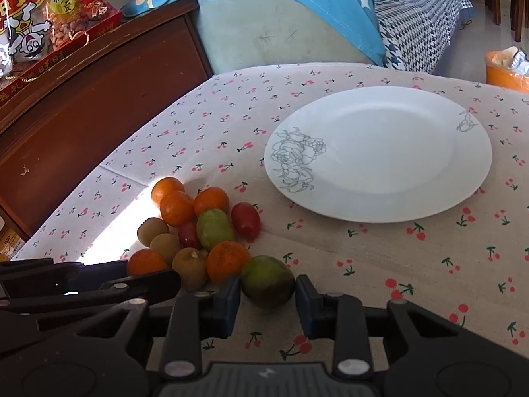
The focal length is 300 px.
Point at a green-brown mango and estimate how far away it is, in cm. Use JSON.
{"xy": [268, 281], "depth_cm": 15.2}
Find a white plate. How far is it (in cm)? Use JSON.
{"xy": [378, 152], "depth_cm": 24.0}
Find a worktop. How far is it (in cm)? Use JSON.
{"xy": [469, 262], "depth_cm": 15.1}
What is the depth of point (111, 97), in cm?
39.2
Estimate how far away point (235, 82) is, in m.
0.462
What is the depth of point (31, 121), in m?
0.302
